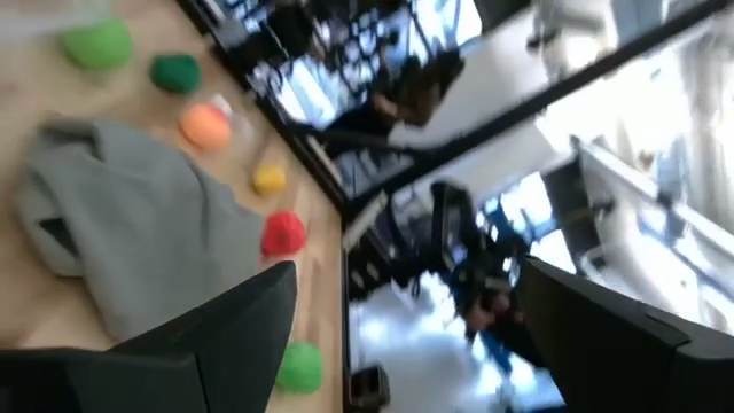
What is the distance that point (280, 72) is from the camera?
2.333 ft

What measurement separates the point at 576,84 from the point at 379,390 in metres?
0.71

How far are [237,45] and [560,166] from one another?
3.14 meters

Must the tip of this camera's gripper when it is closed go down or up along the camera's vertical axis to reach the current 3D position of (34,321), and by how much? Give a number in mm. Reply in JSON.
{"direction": "down", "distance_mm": 44}

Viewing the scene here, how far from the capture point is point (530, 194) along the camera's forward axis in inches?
126.69

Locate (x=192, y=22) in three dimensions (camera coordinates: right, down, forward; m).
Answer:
(-0.285, -0.300, 0.587)

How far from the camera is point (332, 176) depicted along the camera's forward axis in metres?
0.82

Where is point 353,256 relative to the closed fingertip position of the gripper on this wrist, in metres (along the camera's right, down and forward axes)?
(-0.048, 0.086, 0.740)

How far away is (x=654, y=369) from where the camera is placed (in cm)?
6.0

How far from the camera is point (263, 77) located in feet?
2.24

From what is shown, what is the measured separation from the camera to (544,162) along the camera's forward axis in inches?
124.81

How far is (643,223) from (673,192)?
1.087 feet

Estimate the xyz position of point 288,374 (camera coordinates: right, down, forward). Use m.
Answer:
(-0.078, 0.156, 0.351)

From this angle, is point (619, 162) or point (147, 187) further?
point (619, 162)

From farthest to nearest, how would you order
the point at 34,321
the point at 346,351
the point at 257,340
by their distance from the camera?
the point at 346,351, the point at 34,321, the point at 257,340

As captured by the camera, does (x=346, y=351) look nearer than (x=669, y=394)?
No

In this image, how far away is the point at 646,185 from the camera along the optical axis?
118.94 inches

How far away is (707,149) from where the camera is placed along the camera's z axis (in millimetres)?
2785

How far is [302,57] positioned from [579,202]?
3199 mm

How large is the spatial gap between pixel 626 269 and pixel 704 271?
1.741 feet

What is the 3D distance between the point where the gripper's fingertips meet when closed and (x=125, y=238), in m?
0.22

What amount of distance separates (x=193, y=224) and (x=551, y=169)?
3358mm

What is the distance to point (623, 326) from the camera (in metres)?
0.07

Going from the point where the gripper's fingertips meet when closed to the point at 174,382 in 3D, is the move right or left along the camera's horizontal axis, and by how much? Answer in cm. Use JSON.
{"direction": "left", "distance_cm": 3.8}

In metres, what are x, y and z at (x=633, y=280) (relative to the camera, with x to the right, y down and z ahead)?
(2.336, 0.625, 3.266)

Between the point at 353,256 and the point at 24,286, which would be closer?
the point at 24,286

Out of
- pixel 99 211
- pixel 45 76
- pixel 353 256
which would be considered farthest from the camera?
pixel 353 256
